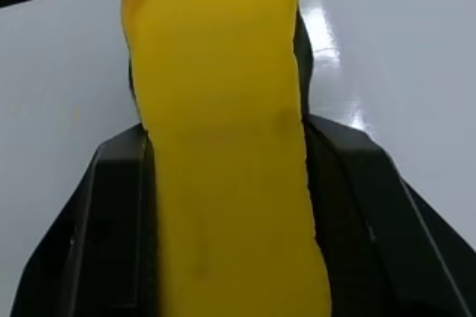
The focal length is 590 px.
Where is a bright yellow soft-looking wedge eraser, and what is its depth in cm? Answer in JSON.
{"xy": [243, 275], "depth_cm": 8.1}
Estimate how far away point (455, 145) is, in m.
0.10
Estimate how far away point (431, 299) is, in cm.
6.3
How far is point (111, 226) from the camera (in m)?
0.07
